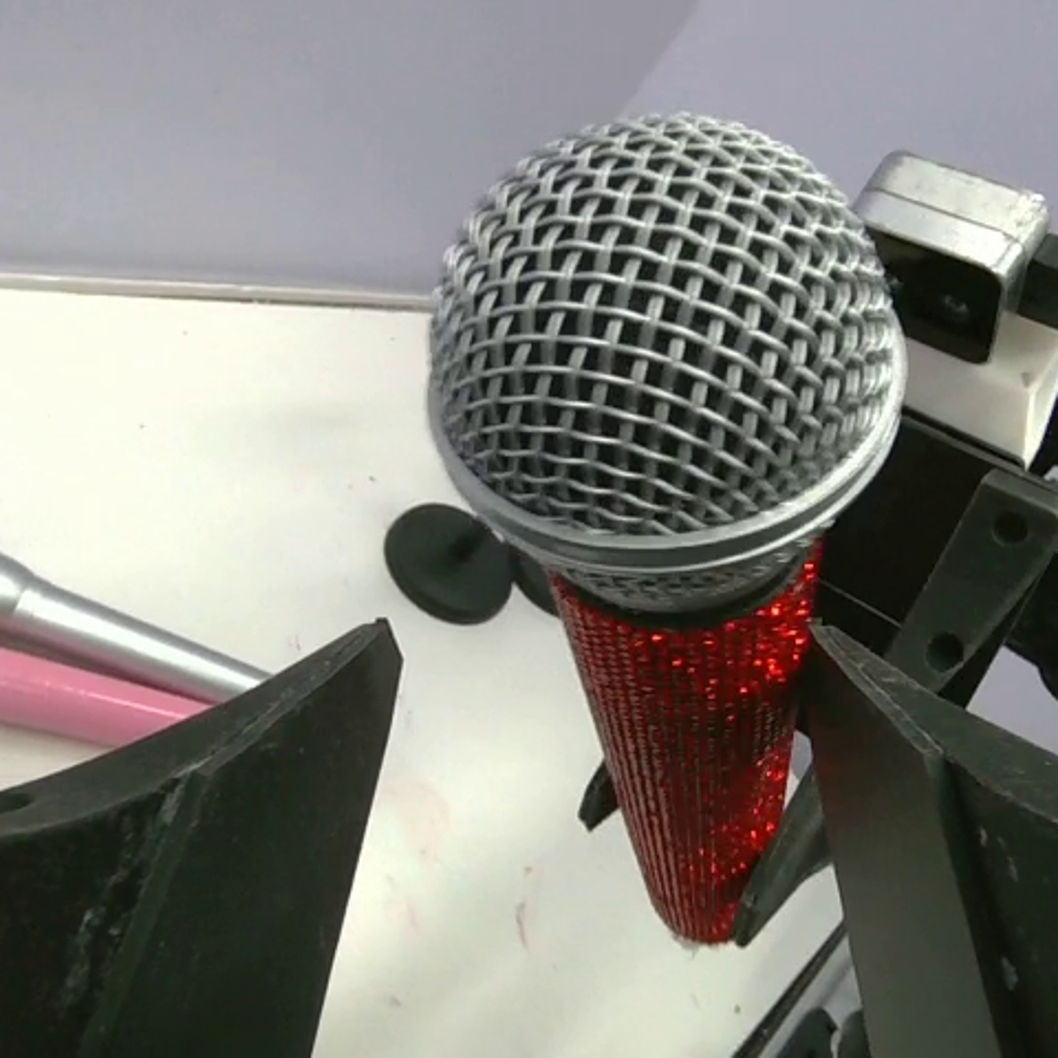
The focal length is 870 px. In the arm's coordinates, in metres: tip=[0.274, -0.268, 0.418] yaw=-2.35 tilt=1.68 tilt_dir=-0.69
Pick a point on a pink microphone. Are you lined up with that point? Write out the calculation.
Pink microphone: at (31, 688)
Spot straight below the gripper: below the image
Gap right in the image ≈ -0.101 m
Gap up in the image ≈ 0.171 m
Image right, in the arm's axes = (cos(yaw), sin(yaw)) = (cos(-2.35), sin(-2.35)) = (-0.703, -0.711)
Image up, in the arm's axes = (-sin(yaw), cos(yaw)) = (0.711, -0.703)
Move = gap right × image right + gap up × image up = -0.101 × (-0.703, -0.711) + 0.171 × (0.711, -0.703) = (0.193, -0.048) m
New position = tip + move = (0.274, -0.268) + (0.193, -0.048) = (0.467, -0.316) m
Length of the move = √(0.193² + (-0.048)²) = 0.199 m
Lined up (within 0.02 m)? 0.199 ≥ 0.02, so no
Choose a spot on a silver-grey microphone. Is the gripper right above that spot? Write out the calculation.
Silver-grey microphone: at (78, 629)
Spot straight below the gripper: below the image
Gap right in the image ≈ -0.099 m
Gap up in the image ≈ 0.211 m
Image right, in the arm's axes = (cos(yaw), sin(yaw)) = (cos(-2.35), sin(-2.35)) = (-0.703, -0.711)
Image up, in the arm's axes = (-sin(yaw), cos(yaw)) = (0.711, -0.703)
Move = gap right × image right + gap up × image up = -0.099 × (-0.703, -0.711) + 0.211 × (0.711, -0.703) = (0.220, -0.078) m
New position = tip + move = (0.274, -0.268) + (0.220, -0.078) = (0.494, -0.346) m
Length of the move = √(0.220² + (-0.078)²) = 0.233 m
Lined up (within 0.02 m)? 0.233 ≥ 0.02, so no
